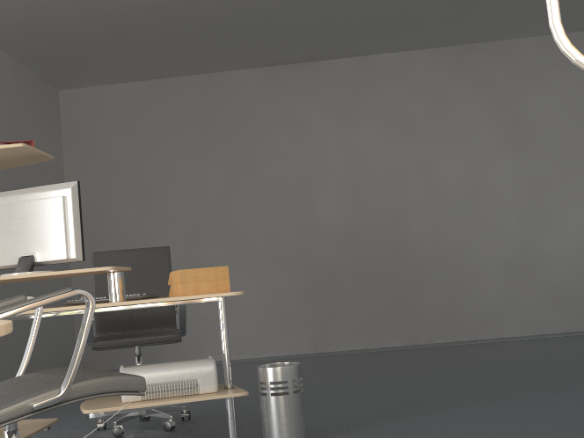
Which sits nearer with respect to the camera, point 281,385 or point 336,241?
point 281,385

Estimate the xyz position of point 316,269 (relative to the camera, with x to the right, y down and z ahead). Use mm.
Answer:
(241, 509, 7890)

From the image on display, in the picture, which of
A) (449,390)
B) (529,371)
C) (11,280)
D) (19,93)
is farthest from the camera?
(19,93)

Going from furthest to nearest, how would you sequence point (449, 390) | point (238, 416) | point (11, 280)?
point (449, 390) → point (238, 416) → point (11, 280)

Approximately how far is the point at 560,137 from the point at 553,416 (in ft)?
15.2

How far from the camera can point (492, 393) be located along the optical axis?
464 centimetres

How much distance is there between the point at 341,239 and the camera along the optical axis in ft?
25.9

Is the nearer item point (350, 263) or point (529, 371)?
point (529, 371)

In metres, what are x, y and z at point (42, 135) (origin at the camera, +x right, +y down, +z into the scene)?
(-2.44, -0.82, 7.52)

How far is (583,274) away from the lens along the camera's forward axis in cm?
778

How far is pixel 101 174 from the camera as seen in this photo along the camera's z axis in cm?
806

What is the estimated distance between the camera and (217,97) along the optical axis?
26.5 ft

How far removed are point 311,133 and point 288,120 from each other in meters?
0.28

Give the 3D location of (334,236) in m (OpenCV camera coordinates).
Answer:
(0.43, 0.17, 7.91)

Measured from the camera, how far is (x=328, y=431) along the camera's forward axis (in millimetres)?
3899

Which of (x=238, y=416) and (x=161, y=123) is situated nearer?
(x=238, y=416)

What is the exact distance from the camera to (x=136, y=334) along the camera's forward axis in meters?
4.23

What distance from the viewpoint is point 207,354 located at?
787 centimetres

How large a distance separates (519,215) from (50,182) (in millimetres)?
4658

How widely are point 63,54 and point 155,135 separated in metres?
1.42

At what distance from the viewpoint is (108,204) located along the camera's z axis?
26.4 feet

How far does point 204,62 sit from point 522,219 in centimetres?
352

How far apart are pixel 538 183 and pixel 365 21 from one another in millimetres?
2450
